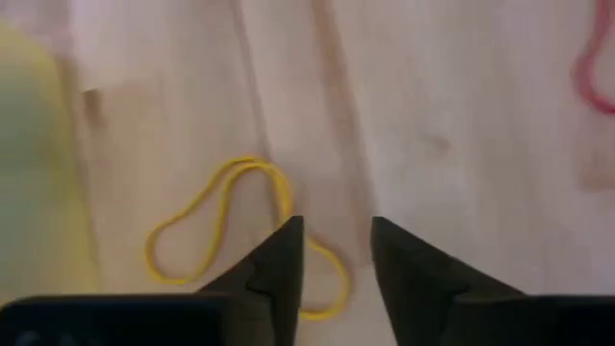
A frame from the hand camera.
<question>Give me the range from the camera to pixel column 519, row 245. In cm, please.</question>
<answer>13.8 cm</answer>
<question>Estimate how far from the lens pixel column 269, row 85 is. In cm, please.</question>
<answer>15.3 cm</answer>
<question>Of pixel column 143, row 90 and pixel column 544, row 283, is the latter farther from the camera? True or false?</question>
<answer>false</answer>
